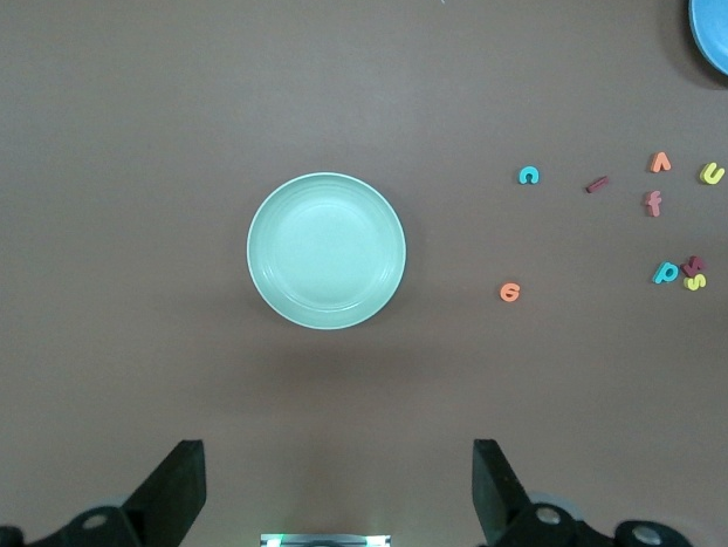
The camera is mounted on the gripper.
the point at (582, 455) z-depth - 661mm
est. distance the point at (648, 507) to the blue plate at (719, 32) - 666mm
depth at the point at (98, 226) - 575mm
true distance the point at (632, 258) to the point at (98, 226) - 700mm
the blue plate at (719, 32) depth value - 542mm
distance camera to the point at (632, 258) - 604mm
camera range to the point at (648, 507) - 683mm
